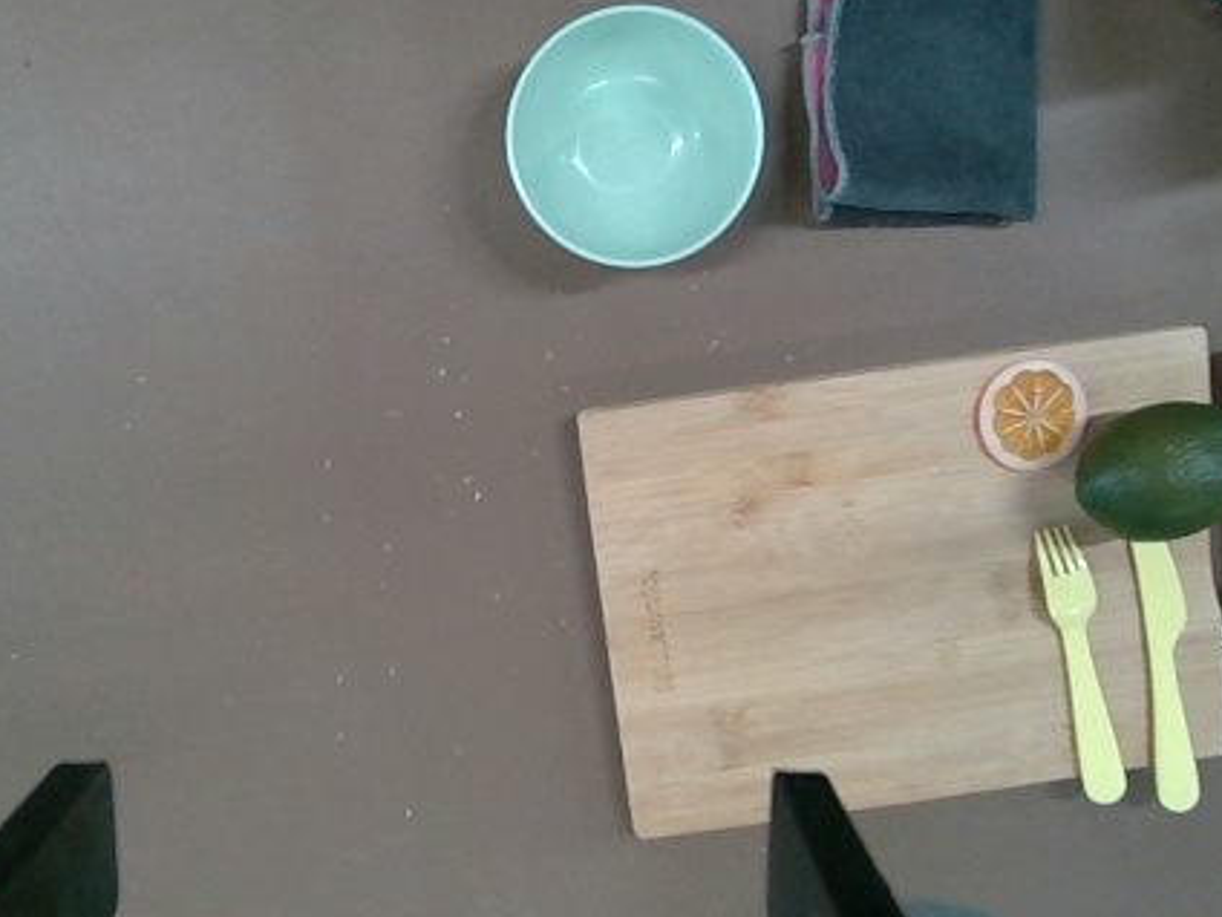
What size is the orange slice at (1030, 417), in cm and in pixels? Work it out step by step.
Physical span ~ 5.7 cm
Opposite edges: (1030, 361), (1030, 471)
Apparent span = 471 - 361 = 110 px
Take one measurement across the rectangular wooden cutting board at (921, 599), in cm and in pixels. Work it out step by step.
Physical span ~ 23.8 cm
Opposite edges: (889, 370), (949, 795)
Apparent span = sqrt((949 - 889)**2 + (795 - 370)**2) = 429 px
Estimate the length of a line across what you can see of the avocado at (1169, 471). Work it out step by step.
Physical span ~ 6.2 cm
Opposite edges: (1148, 408), (1189, 531)
Apparent span = sqrt((1189 - 1148)**2 + (531 - 408)**2) = 130 px
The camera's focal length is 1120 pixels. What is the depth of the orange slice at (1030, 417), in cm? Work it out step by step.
Depth = focal length * physical span / apparent span = 1120 * 5.7 / 110 = 58.0 cm
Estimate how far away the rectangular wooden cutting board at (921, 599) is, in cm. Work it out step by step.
Depth = focal length * physical span / apparent span = 1120 * 23.8 / 429 = 62.1 cm
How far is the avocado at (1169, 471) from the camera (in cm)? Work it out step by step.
Depth = focal length * physical span / apparent span = 1120 * 6.2 / 130 = 53.4 cm
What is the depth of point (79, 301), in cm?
57.9
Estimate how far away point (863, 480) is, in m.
0.583
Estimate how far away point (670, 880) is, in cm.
62.5
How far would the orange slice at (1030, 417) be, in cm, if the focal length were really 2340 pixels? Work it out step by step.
Depth = focal length * physical span / apparent span = 2340 * 5.7 / 110 = 121.3 cm
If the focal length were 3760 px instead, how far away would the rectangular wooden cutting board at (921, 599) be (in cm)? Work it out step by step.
Depth = focal length * physical span / apparent span = 3760 * 23.8 / 429 = 208.6 cm
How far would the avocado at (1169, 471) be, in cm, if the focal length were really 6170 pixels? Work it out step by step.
Depth = focal length * physical span / apparent span = 6170 * 6.2 / 130 = 294.3 cm
